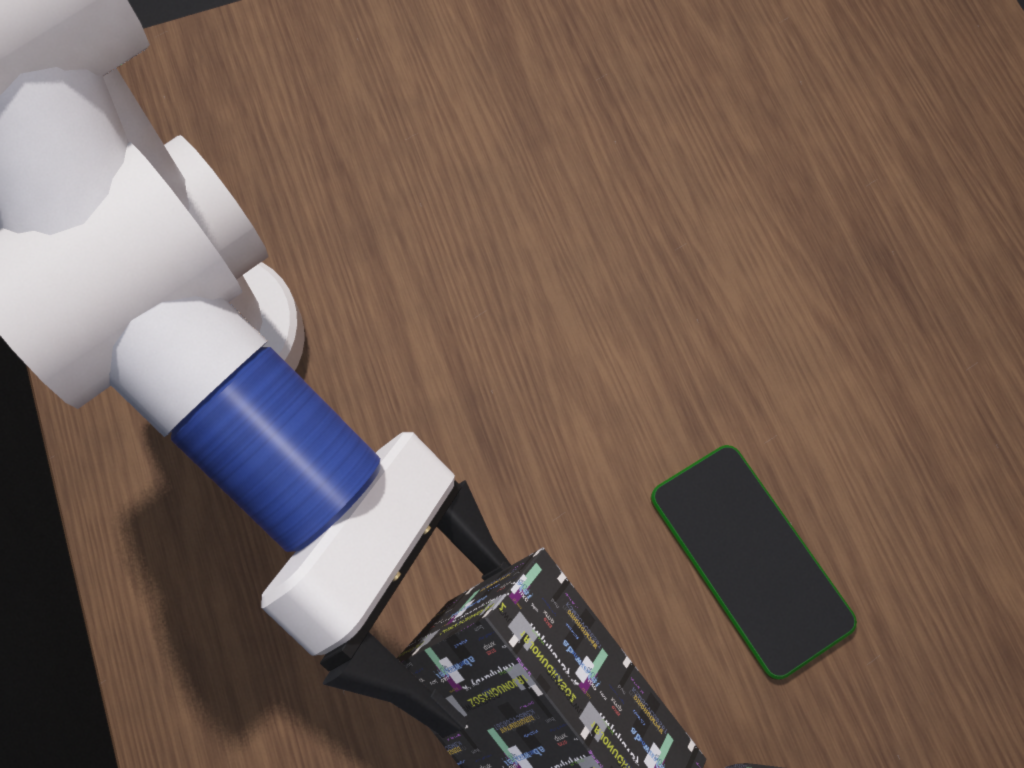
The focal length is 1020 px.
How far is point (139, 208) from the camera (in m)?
0.419
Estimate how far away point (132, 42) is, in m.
0.422
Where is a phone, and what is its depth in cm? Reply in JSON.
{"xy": [753, 562], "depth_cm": 65.4}
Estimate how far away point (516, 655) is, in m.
0.454
